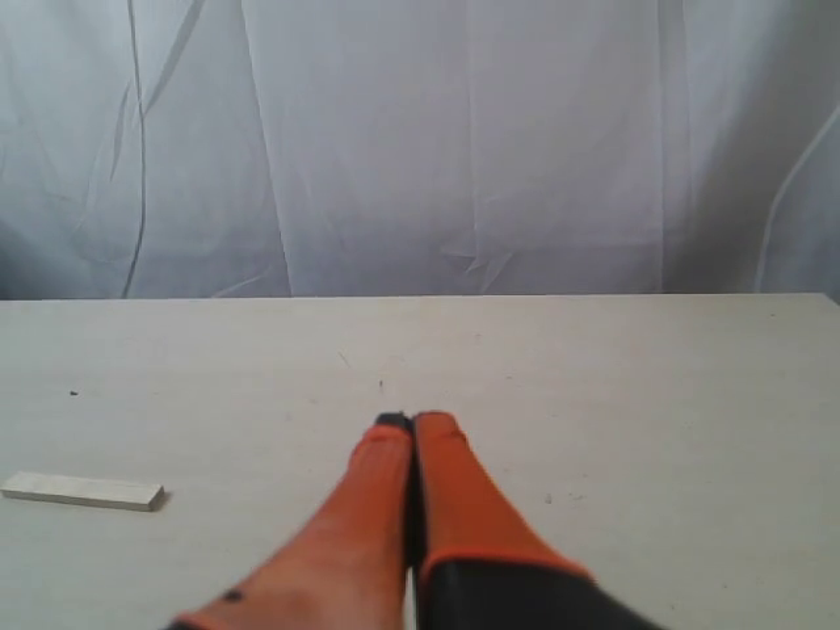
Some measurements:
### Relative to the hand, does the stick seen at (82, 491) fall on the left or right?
Left.

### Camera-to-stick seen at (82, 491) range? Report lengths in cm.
44.6 centimetres.

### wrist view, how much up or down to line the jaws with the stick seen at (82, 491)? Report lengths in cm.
21.4 centimetres down.

